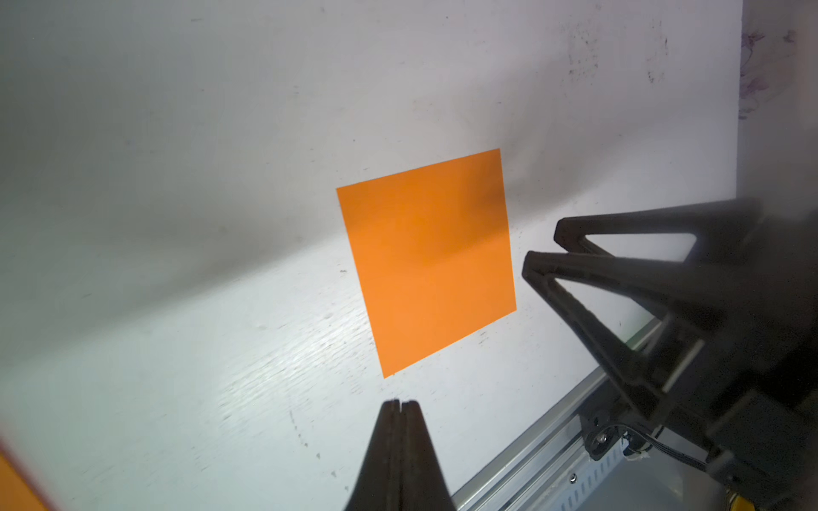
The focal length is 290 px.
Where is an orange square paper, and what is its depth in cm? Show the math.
Position in the image: (424, 219)
Opposite edges: (417, 168), (459, 339)
Apparent span = sqrt((459 - 417)^2 + (339 - 168)^2) = 176 px
True span: about 11.8 cm
Distance from the camera = focal length * true span / apparent span = 290 * 11.8 / 176 = 19.4 cm
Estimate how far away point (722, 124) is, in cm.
32.6
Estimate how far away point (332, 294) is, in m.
0.17
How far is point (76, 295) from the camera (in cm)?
12.1
